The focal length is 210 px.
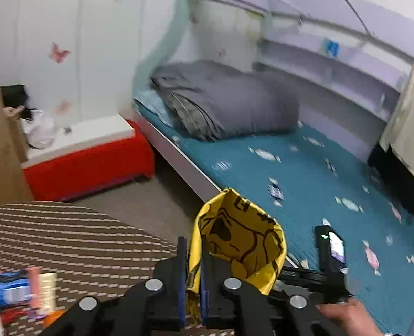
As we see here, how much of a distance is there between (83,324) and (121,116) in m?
1.431

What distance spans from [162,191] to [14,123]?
0.987 meters

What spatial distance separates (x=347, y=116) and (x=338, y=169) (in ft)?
1.772

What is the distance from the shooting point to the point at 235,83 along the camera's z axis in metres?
1.135

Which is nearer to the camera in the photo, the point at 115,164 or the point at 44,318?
the point at 44,318

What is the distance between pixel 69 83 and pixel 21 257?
1.222m

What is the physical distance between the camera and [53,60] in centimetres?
87.9

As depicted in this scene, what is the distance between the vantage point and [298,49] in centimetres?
142.2

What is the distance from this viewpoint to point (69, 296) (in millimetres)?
161

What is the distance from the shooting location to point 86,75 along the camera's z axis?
42.22 inches

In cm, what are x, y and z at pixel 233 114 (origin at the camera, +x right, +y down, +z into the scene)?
(13.4, -27.3, 104.6)

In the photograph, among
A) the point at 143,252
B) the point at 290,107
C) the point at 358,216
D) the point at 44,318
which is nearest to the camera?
the point at 44,318

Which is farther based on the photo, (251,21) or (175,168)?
(251,21)

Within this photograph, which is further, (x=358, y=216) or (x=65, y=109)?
(x=65, y=109)

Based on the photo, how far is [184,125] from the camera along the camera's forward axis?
3.404ft

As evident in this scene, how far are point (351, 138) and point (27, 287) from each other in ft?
5.908

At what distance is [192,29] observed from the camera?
130.5 cm

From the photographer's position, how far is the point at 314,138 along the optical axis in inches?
55.27

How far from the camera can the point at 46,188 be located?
91.5 cm

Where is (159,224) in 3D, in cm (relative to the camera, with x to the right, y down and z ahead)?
(-26.1, 31.0, 111.9)

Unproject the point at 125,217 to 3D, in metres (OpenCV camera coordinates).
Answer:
(-0.460, 0.277, 1.115)

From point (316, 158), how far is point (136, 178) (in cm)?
116.5

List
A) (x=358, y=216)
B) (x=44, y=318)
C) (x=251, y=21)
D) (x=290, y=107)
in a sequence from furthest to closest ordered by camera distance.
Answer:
(x=251, y=21), (x=290, y=107), (x=358, y=216), (x=44, y=318)
